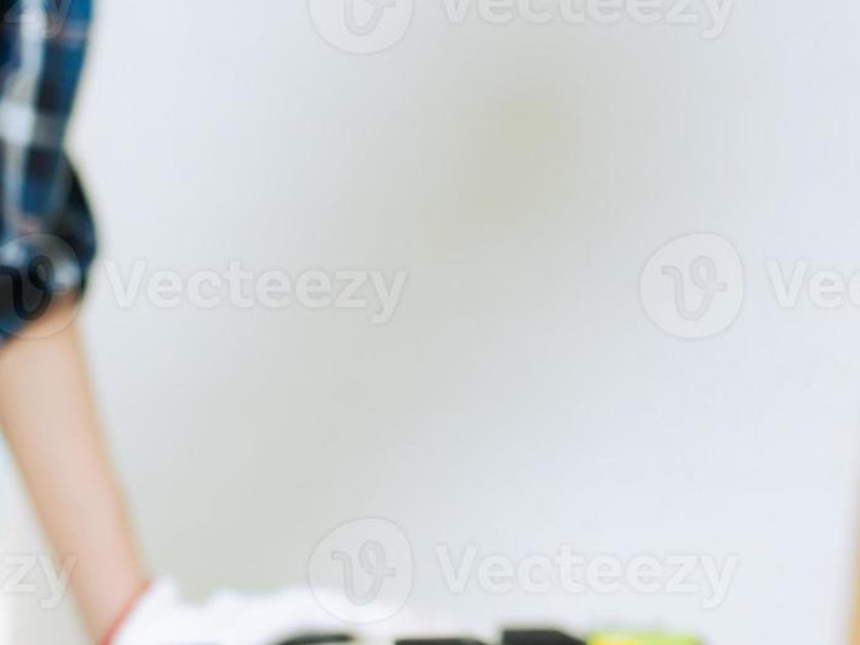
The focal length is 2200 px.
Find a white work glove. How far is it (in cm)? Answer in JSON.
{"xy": [248, 620], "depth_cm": 171.1}
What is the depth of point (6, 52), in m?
1.806
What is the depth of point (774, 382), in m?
2.534
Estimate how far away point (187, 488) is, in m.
2.876
